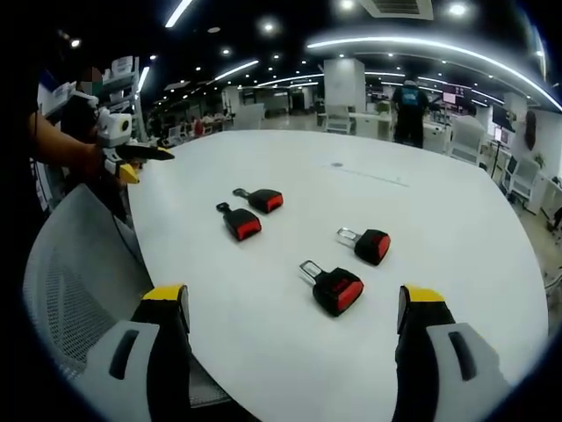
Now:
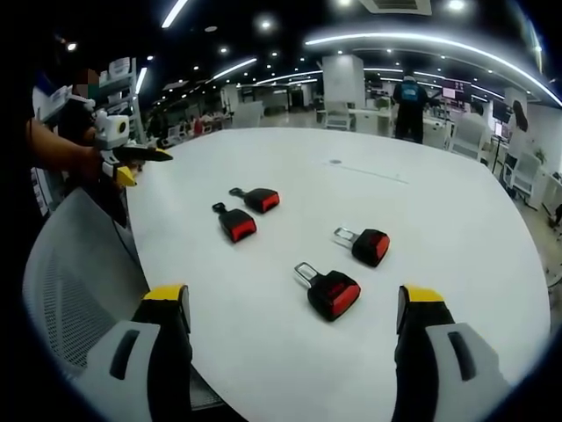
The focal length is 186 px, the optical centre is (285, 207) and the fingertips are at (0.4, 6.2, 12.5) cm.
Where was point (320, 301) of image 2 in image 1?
[326, 296]
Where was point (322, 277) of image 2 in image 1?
[327, 274]
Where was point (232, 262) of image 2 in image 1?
[236, 260]
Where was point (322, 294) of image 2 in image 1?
[327, 290]
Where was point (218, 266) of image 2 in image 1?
[222, 264]
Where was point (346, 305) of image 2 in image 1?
[350, 301]
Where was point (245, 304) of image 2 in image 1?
[250, 301]
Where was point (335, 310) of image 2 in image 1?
[339, 305]
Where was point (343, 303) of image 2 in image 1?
[348, 299]
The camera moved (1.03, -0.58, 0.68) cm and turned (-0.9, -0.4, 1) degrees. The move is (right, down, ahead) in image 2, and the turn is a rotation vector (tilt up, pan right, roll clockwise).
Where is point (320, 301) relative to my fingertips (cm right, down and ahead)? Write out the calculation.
Match in image 1: (326, 296)
Lens distortion: small
With the camera's turn undone = (326, 296) rotated by (0.9, 0.4, -1) degrees = (329, 292)
Shift in x = 329 - 320 = 9 px, too small to triangulate
Depth by eye ~ 18.8 cm
Right of the camera ~ 3.9 cm
Down from the camera ~ 10.6 cm
Offset = (right, down, depth) - fingertips = (3.9, 10.6, 18.8) - (0.4, 6.2, 12.5) = (3.5, 4.4, 6.3) cm
If I closed now, would that point be between the fingertips? no
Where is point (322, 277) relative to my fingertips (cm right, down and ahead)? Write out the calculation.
Match in image 1: (327, 274)
Lens distortion: small
With the camera's turn undone = (327, 274) rotated by (0.9, 0.4, -1) degrees = (329, 270)
Shift in x = 329 - 322 = 7 px, too small to triangulate
Depth by eye ~ 22.2 cm
Right of the camera ~ 4.7 cm
Down from the camera ~ 8.9 cm
Offset = (right, down, depth) - fingertips = (4.7, 8.9, 22.2) - (0.4, 6.2, 12.5) = (4.3, 2.7, 9.7) cm
If I closed now, would that point be between the fingertips? no
